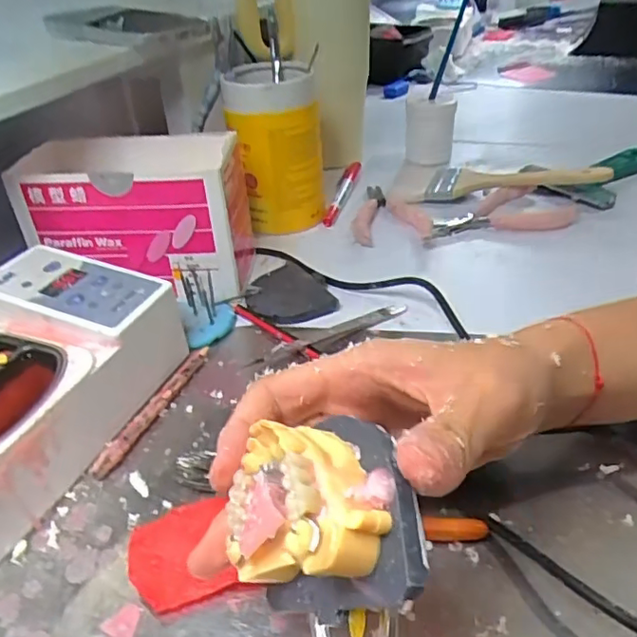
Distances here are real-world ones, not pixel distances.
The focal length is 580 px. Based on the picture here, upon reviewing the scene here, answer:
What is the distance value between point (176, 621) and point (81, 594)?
4.8cm

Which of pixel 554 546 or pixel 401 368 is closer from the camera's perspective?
pixel 401 368

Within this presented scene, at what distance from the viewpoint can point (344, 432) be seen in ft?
0.626

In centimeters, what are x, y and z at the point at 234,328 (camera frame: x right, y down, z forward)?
(-6.1, 0.8, 42.5)

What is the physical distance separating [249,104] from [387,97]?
44.7 centimetres

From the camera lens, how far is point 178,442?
1.090 feet

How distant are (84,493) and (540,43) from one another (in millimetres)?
1168

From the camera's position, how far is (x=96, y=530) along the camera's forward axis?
28.7cm

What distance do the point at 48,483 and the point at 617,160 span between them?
0.593m

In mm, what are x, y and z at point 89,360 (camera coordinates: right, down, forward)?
(-125, 23, 317)

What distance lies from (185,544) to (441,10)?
3.827 feet

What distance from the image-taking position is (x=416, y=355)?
0.222 m

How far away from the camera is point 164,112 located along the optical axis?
0.540 m

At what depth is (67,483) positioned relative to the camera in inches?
12.12

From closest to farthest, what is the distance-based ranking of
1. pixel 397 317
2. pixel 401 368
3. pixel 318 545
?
pixel 318 545
pixel 401 368
pixel 397 317

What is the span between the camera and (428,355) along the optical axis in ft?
0.729

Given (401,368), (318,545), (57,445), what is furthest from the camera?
(57,445)

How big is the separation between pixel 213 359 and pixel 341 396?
187mm

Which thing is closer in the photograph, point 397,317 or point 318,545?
point 318,545

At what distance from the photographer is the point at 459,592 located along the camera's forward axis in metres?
0.249

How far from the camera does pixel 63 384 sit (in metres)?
0.298

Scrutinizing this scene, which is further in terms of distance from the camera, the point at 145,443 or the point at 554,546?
the point at 145,443

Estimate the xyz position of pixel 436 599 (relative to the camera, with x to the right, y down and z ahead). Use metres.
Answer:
(0.051, 0.121, 0.247)
